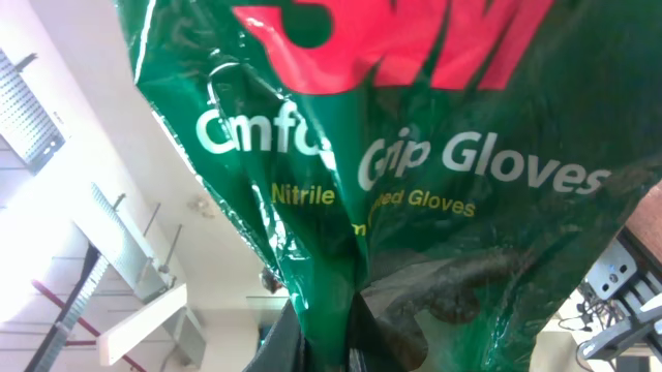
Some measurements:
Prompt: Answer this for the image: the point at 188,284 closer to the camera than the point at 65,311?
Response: nope

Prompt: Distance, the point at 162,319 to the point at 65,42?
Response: Best guess: 7.8 ft.

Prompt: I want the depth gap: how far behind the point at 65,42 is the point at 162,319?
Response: 3.1 ft.

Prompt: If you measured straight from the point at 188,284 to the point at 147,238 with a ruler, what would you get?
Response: They're about 2.6 ft apart.

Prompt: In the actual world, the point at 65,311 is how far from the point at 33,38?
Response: 5.7 ft

